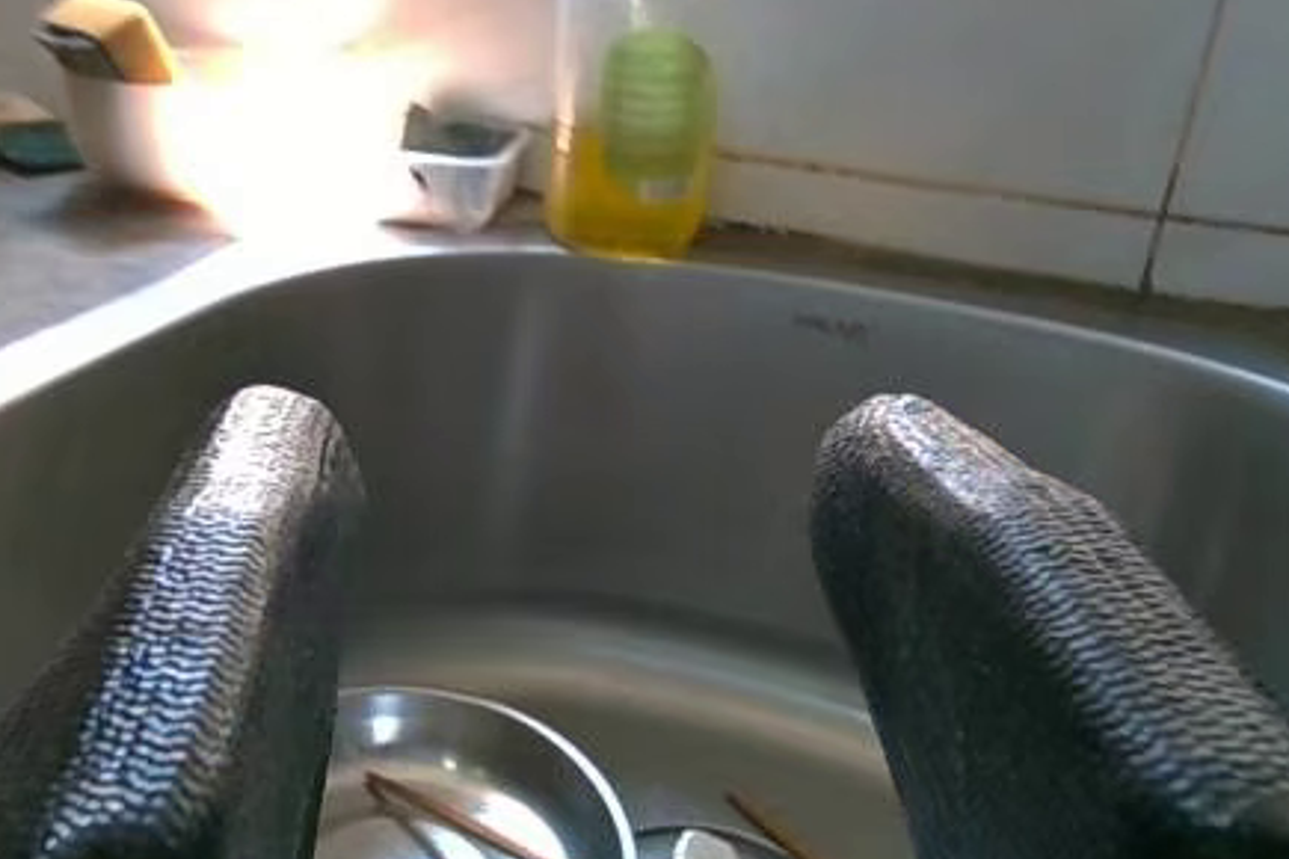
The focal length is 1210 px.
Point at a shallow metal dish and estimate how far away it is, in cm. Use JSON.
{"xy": [490, 759], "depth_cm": 48.0}
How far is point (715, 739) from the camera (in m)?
0.517
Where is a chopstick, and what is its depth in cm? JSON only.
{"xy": [383, 789], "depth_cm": 47.0}
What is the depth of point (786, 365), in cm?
51.0
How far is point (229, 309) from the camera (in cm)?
44.4
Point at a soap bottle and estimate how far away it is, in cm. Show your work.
Position in the image: (635, 131)
Edges: (560, 7), (714, 18)
Size in pixels = sqrt((714 - 560)^2 + (18 - 7)^2) = 154 px
Real size ≈ 6.5 cm
Depth = focal length * real size / size in pixels = 1210 * 6.5 / 154 = 51.1 cm
